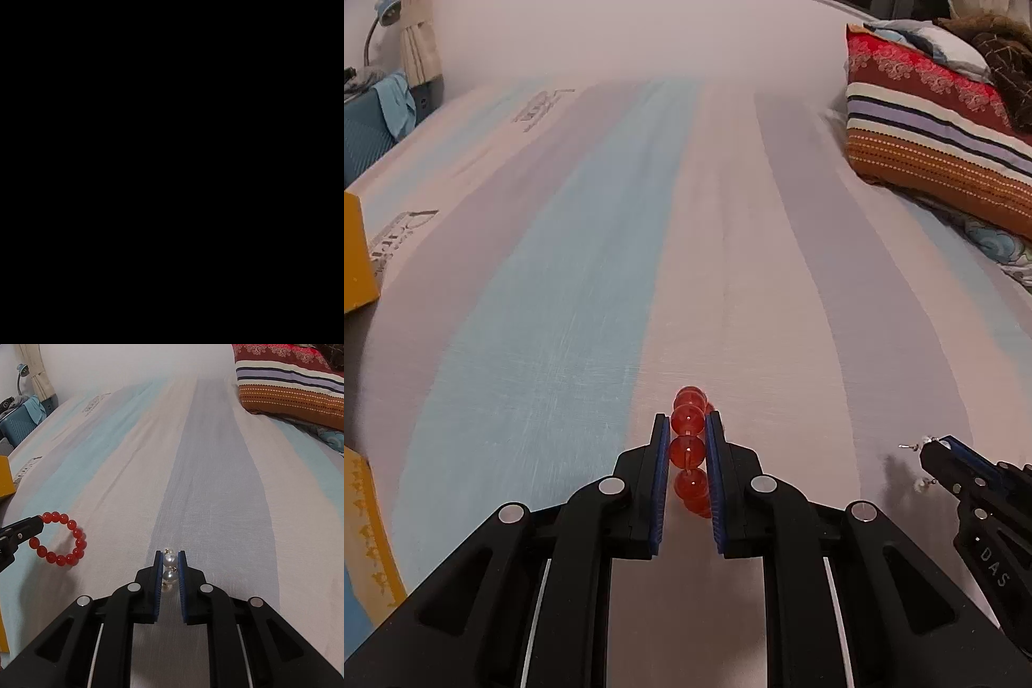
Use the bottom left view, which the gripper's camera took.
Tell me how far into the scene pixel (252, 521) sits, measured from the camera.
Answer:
Roughly 0.191 m
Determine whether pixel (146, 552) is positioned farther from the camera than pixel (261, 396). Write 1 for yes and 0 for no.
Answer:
0
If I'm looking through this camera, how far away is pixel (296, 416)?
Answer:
Roughly 0.368 m
